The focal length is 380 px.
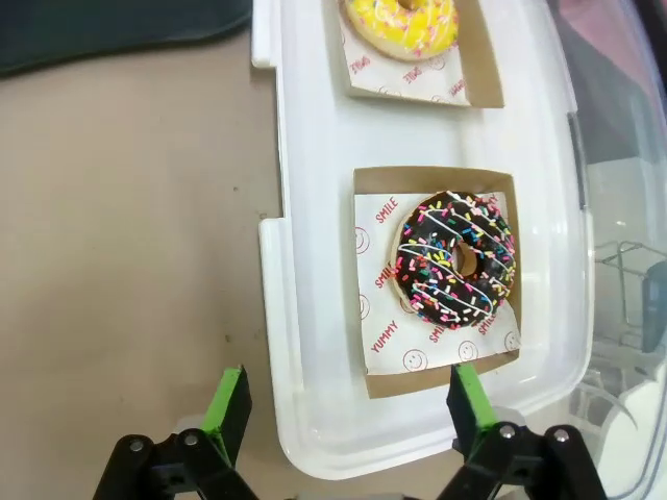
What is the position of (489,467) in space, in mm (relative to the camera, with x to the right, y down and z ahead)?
(38, 49, 75)

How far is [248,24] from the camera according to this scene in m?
0.220

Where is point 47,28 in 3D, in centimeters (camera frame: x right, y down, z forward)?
(-22.7, -18.9, 20.2)

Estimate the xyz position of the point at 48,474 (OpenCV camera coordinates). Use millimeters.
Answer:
(-226, 172, 211)

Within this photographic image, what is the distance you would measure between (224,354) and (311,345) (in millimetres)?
55

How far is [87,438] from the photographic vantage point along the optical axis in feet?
0.707

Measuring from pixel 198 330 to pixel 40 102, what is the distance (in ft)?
0.687

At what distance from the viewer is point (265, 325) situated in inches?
9.07

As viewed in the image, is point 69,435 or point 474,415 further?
point 69,435

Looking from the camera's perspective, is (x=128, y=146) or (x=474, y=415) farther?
(x=128, y=146)

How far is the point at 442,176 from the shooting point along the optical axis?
0.716 feet

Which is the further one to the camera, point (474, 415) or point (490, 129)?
point (490, 129)

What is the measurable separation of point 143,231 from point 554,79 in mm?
339

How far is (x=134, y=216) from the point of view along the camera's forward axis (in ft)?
0.718

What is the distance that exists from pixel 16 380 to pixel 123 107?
0.715 feet

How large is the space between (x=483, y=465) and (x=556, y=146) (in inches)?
10.63

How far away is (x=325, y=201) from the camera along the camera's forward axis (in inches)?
8.94

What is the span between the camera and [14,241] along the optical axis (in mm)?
207

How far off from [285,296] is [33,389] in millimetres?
208

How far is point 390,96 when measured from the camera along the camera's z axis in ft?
0.743

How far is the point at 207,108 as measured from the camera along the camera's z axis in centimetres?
22.1
